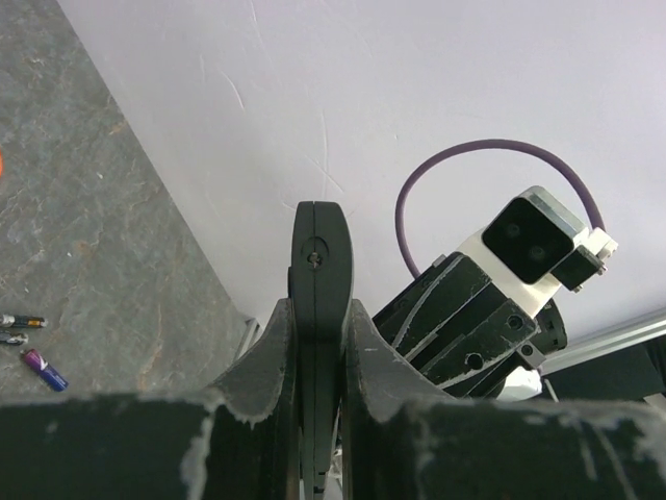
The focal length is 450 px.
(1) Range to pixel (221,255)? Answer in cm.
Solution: Looks like 77.9 cm.
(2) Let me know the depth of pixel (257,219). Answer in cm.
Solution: I'd estimate 77.0 cm.
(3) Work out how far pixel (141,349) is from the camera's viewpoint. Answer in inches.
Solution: Maybe 19.8 in.
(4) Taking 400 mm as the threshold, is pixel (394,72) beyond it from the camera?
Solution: yes
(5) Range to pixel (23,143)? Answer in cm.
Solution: It's about 45.6 cm away.
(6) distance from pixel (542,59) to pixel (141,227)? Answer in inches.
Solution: Best guess: 24.9 in.
